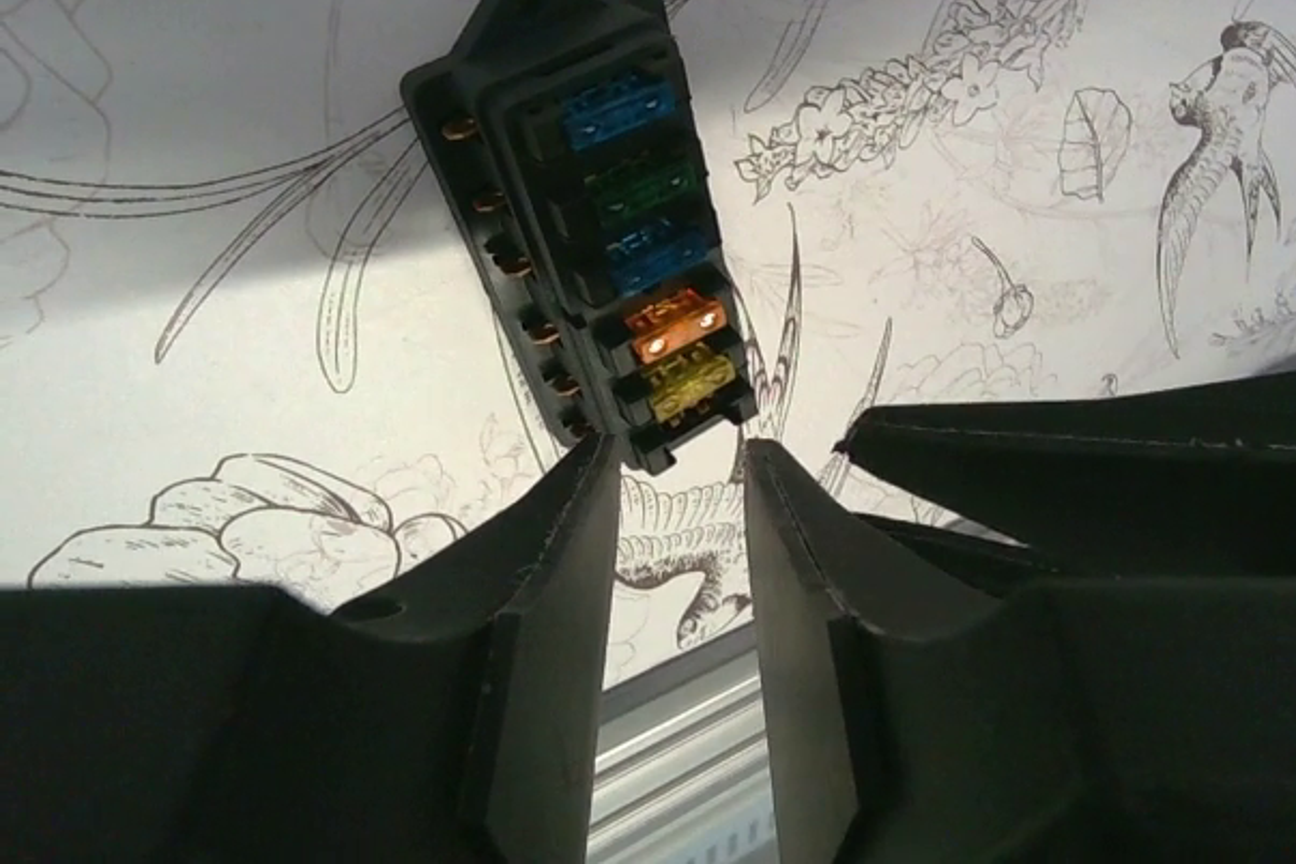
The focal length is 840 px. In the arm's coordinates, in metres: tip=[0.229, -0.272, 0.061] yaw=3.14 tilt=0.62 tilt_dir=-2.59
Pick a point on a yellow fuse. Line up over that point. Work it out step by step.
Yellow fuse: pixel (690, 375)
Going straight down, the gripper lands at: (586, 378)
Error right in the picture ≈ 0.021 m
Error up in the picture ≈ -0.003 m
Picture right, in the arm's axes = (cos(yaw), sin(yaw)) = (cos(3.14), sin(3.14)) = (-1.000, 0.002)
Picture up, in the arm's axes = (-sin(yaw), cos(yaw)) = (-0.002, -1.000)
Move = error right * picture right + error up * picture up = 0.021 * (-1.000, 0.002) + (-0.003) * (-0.002, -1.000) = (-0.021, 0.003) m
New position = tip + move = (0.229, -0.272) + (-0.021, 0.003) = (0.208, -0.269) m
Length of the move = sqrt((-0.021)^2 + 0.003^2) = 0.021 m
Lined up before the move (within 0.02 m)? 0.021 >= 0.02, so no
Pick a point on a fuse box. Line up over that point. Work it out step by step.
Fuse box: pixel (555, 127)
Going straight down, the gripper lands at: (586, 378)
Error right in the picture ≈ -0.003 m
Error up in the picture ≈ 0.053 m
Picture right, in the arm's axes = (cos(yaw), sin(yaw)) = (cos(3.14), sin(3.14)) = (-1.000, 0.002)
Picture up, in the arm's axes = (-sin(yaw), cos(yaw)) = (-0.002, -1.000)
Move = error right * picture right + error up * picture up = -0.003 * (-1.000, 0.002) + 0.053 * (-0.002, -1.000) = (0.003, -0.053) m
New position = tip + move = (0.229, -0.272) + (0.003, -0.053) = (0.232, -0.325) m
Length of the move = sqrt(0.003^2 + (-0.053)^2) = 0.053 m
Lined up before the move (within 0.02 m)? 0.053 >= 0.02, so no
